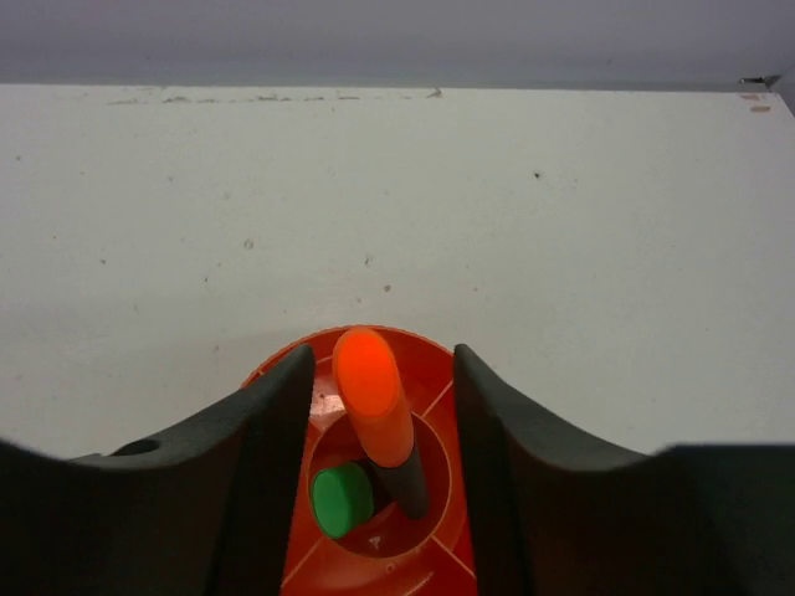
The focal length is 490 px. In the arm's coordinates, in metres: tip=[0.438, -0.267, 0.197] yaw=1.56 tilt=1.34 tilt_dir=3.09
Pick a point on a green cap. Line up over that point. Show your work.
Green cap: at (342, 501)
Spot straight below the gripper: (355, 434)
Error right in the image ≈ -0.005 m
Error up in the image ≈ -0.028 m
Image right, in the arm's axes = (cos(yaw), sin(yaw)) = (cos(1.56), sin(1.56)) = (0.011, 1.000)
Image up, in the arm's axes = (-sin(yaw), cos(yaw)) = (-1.000, 0.011)
Move = error right * image right + error up * image up = -0.005 * (0.011, 1.000) + (-0.028) * (-1.000, 0.011) = (0.028, -0.005) m
Goal = tip + move = (0.438, -0.267) + (0.028, -0.005) = (0.466, -0.272) m
Length of the move = sqrt(0.028^2 + (-0.005)^2) = 0.028 m
Lined up before the move (within 0.02 m)? 0.028 >= 0.02, so no
